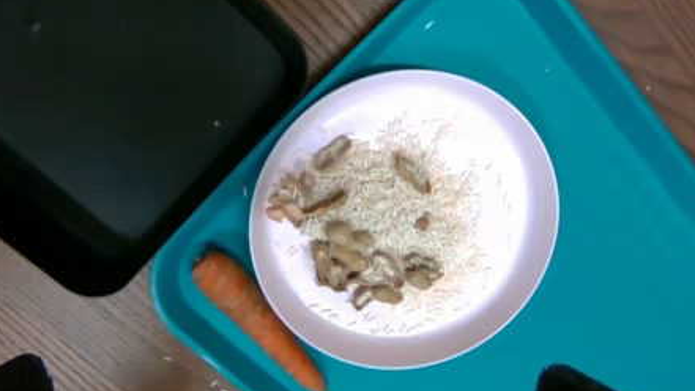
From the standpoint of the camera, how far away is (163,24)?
0.918ft

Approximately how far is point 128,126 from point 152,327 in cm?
13.1

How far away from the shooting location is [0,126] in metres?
0.278

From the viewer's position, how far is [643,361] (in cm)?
38.3

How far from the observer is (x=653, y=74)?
33.4 centimetres

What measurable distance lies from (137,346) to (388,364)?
165mm

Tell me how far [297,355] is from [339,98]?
0.533 feet

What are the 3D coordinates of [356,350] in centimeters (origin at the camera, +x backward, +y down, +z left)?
(-33.3, 10.1, -0.5)

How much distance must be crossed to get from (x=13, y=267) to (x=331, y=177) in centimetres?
20.7

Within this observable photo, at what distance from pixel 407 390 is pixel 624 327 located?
0.158 m

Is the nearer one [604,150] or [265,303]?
[265,303]

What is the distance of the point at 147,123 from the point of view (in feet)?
0.954

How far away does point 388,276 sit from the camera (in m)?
0.311

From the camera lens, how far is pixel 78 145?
0.287 meters

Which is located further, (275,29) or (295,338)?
(295,338)

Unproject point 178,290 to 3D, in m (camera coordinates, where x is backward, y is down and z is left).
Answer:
(-0.314, 0.060, 0.107)

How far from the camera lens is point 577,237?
0.352 meters

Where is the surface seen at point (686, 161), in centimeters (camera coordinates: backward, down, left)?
(-33.7, -2.1, -20.7)

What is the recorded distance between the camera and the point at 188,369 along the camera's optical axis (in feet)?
1.094

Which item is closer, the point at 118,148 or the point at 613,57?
the point at 118,148

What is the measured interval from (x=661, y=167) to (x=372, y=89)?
19.4cm
